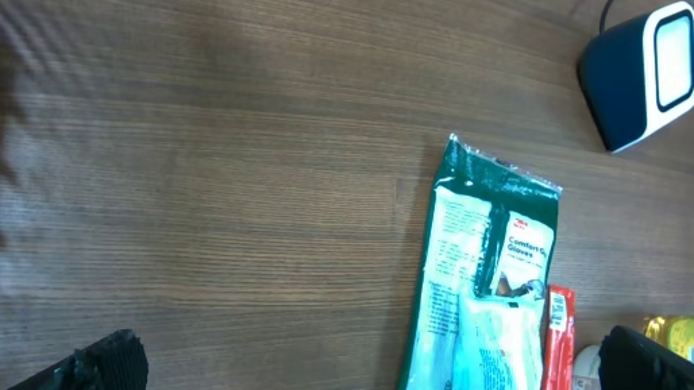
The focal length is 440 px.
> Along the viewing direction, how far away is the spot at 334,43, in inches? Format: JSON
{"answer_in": 13.8}
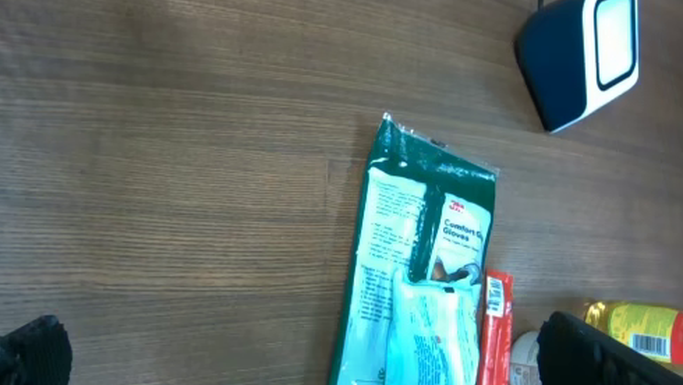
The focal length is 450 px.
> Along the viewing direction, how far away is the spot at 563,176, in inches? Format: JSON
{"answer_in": 19.0}
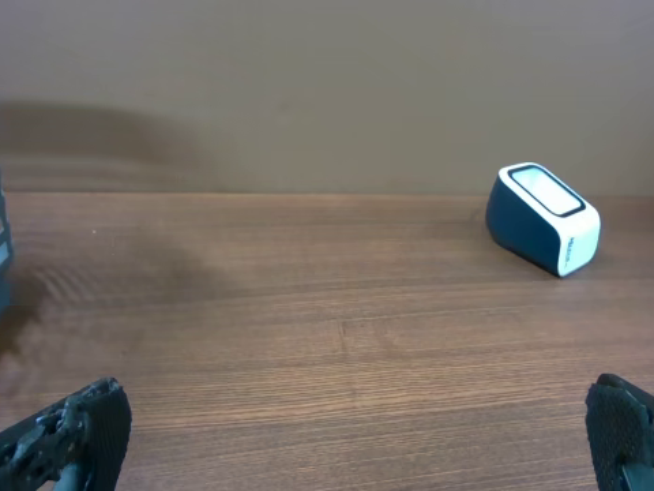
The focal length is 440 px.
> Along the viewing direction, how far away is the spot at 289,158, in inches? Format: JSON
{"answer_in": 24.0}
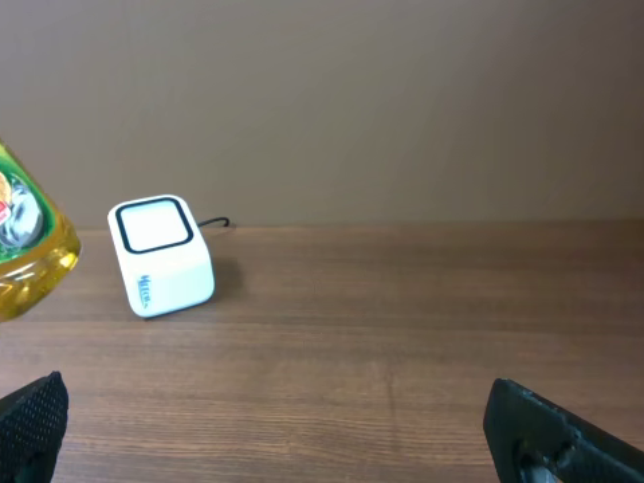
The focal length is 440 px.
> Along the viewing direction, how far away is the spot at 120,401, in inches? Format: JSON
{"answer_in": 13.1}
